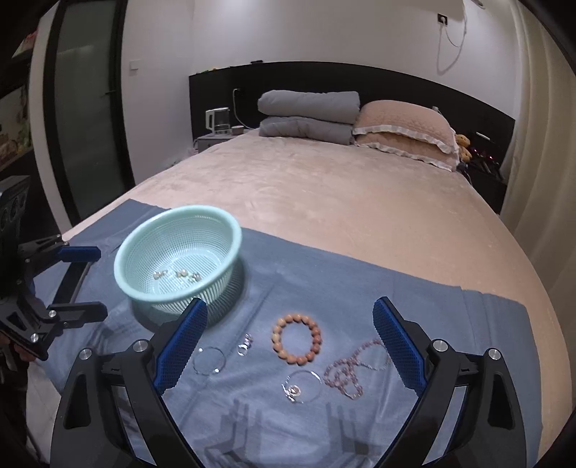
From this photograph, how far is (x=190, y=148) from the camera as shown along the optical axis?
2.043 m

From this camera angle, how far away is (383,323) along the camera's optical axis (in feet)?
0.317

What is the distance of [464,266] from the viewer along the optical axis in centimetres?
37.1

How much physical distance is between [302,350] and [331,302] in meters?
0.090

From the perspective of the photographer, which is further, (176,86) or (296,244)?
(176,86)

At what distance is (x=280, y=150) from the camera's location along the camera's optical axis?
0.990 m

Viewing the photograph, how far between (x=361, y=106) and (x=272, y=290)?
1.468 metres

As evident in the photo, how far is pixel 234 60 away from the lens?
146.2 centimetres

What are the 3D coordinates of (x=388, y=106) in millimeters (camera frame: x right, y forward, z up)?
(627, 1089, 820)

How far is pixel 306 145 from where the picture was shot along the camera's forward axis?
1.098 metres

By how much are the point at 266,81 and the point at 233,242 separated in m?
1.745

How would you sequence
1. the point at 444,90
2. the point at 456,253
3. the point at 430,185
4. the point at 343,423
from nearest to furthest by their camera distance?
1. the point at 343,423
2. the point at 456,253
3. the point at 430,185
4. the point at 444,90

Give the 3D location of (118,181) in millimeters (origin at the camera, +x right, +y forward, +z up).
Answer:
(-1387, 1380, 470)

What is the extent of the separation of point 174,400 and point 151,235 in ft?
0.910

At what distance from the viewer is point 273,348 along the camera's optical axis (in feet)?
0.835

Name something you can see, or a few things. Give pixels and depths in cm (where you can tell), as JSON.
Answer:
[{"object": "green basket", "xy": [216, 223], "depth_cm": 36.6}, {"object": "blue cloth", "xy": [450, 299], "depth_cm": 30.2}, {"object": "bead bracelet", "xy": [297, 338]}]

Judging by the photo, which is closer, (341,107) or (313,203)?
(313,203)

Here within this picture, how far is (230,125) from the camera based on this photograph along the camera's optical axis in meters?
1.724
